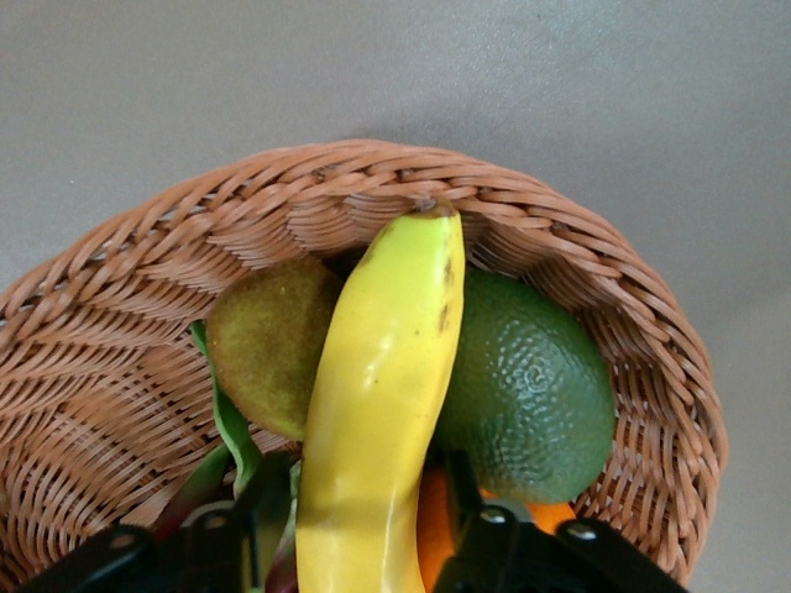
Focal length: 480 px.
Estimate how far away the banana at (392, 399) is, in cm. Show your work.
Real size: about 3.5 cm
Edges: (314, 389), (441, 406)
Size in the image = sqrt((441 - 314)^2 + (406 - 389)^2) = 128 px
Distance = focal length * real size / size in the image = 480 * 3.5 / 128 = 13.1 cm
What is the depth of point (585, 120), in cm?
19.5
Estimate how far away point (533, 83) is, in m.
0.19
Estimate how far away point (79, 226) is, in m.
0.20
